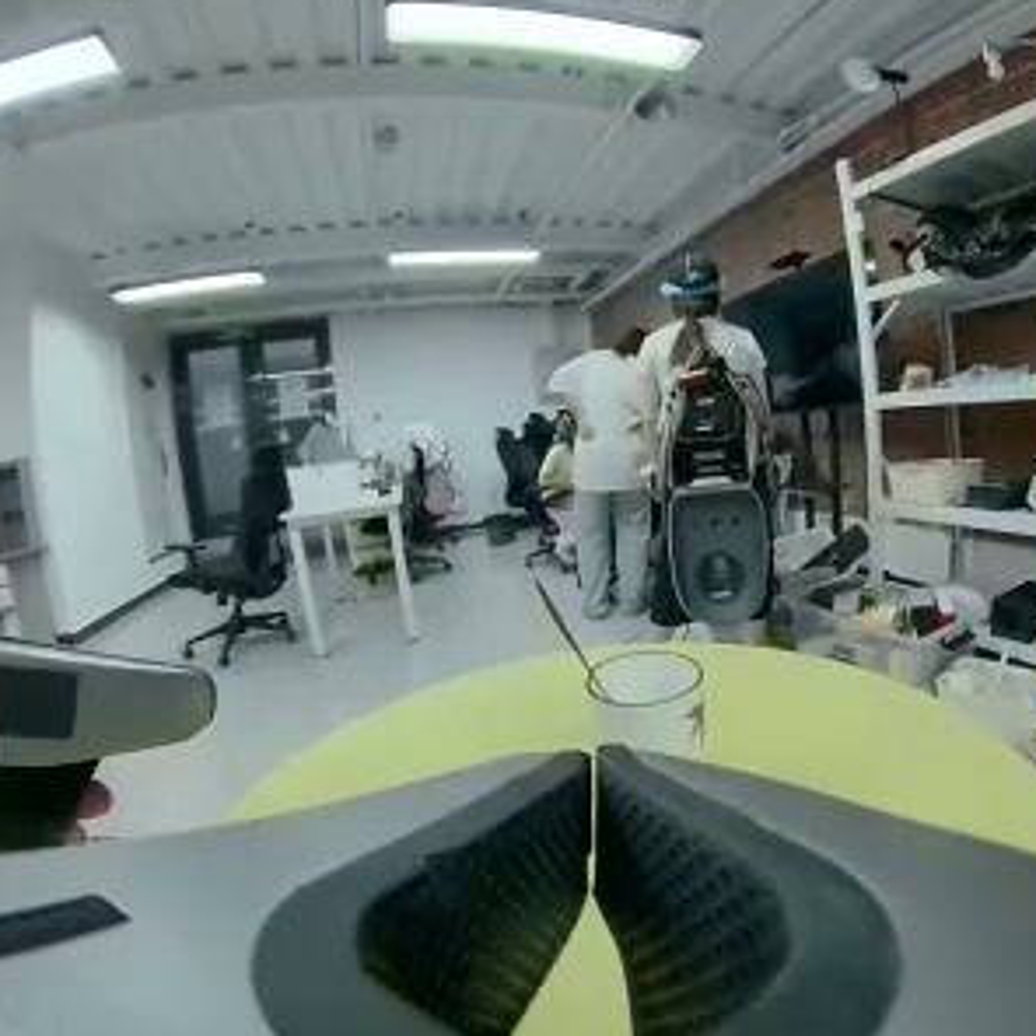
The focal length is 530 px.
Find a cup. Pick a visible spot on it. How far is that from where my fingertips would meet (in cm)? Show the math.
Where the fingertips would meet: pixel (556, 736), depth ~ 10.7 cm
Cup: pixel (670, 715), depth ~ 33.8 cm
Ahead = object depth - fingertip depth = 33.8 - 10.7 = 23.1 cm
Right of the fingertips ~ 6.1 cm
Down from the fingertips ~ 10.1 cm
Straight-line distance = sqrt(ahead**2 + right**2 + down**2) = sqrt(23.1**2 + 6.1**2 + 10.1**2) = 25.9 cm
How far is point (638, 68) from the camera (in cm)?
270.4
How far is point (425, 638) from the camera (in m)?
3.108
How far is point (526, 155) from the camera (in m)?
3.682
